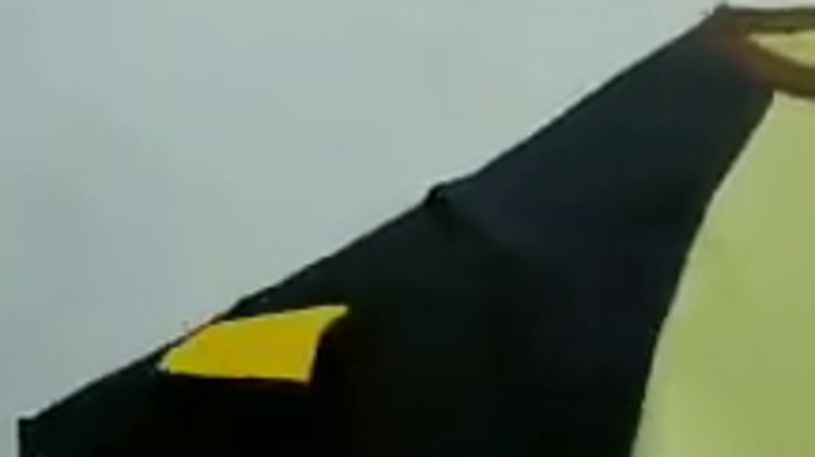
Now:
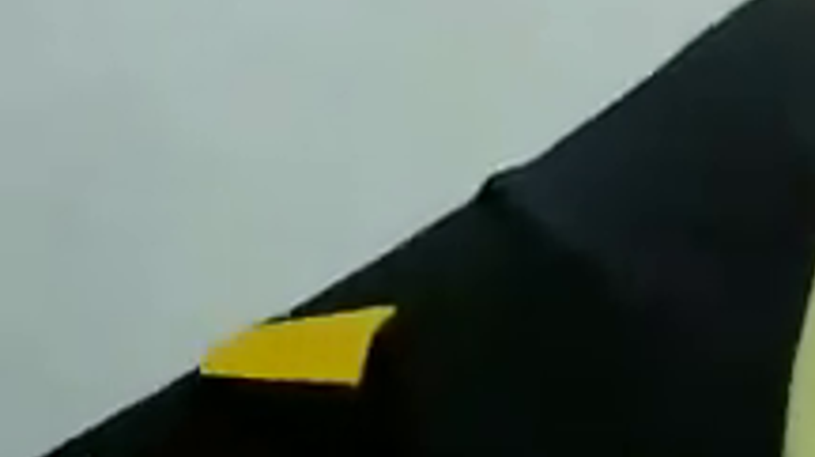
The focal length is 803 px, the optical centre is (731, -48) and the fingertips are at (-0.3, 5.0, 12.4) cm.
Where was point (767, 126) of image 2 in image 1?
[656, 157]
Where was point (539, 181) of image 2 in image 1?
[472, 194]
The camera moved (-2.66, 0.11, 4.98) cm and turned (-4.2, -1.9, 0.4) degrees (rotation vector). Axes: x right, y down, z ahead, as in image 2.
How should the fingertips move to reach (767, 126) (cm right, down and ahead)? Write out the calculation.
Same point in image 1: (656, 157)
Lens distortion: small
With the camera's turn undone = (656, 157) rotated by (4.2, 1.9, -0.4) degrees = (685, 95)
Disparity in x = 685 - 767 = -82 px
Pixels from centre = 685 - 731 = -46 px
Depth = (focal length * move right - pixels from centre * move ahead) / disparity = (803 * (-2.66) - (-46) * 4.98) / (-82) = (-2135.98 - (-229.08)) / (-82) = -1906.9 / (-82) = 23.3 cm
Right of the camera = (x - centre x) * depth / focal length = (767 - 731) * 23.3 / 803 = 1.0 cm
Down from the camera = (y - centre y) * depth / focal length = (126 - (-48)) * 23.3 / 803 = 5.0 cm
Offset = (right, down, depth) - fingertips = (1.0, 5.0, 23.3) - (-0.3, 5.0, 12.4) = (1.3, 0.0, 10.9) cm
Between the fingers? no
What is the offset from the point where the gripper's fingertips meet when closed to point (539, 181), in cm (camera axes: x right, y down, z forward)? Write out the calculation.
Same point in image 1: (472, 194)
Lens distortion: too large to triangulate
Estimated depth ~ 20.8 cm
Right of the camera ~ -5.2 cm
Down from the camera ~ 6.2 cm
Offset = (right, down, depth) - fingertips = (-5.2, 6.2, 20.8) - (-0.3, 5.0, 12.4) = (-4.9, 1.2, 8.4) cm
Between the fingers? no
